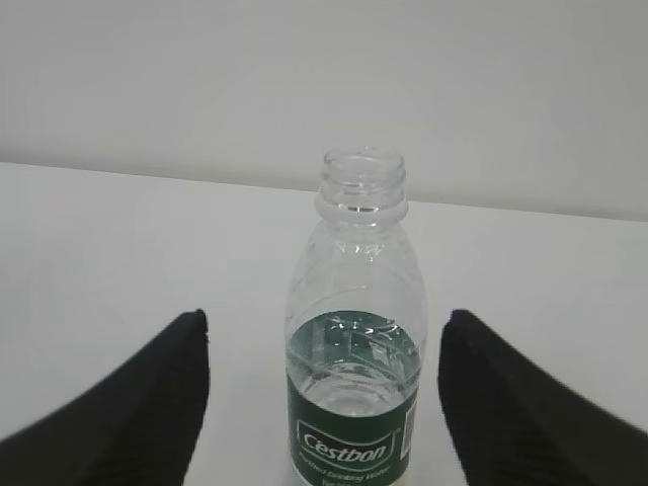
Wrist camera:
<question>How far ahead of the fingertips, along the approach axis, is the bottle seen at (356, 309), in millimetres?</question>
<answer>Around 53 millimetres forward.</answer>
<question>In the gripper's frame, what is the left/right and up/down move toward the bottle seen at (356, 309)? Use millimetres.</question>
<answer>Move the gripper 14 millimetres to the right and 30 millimetres down.</answer>
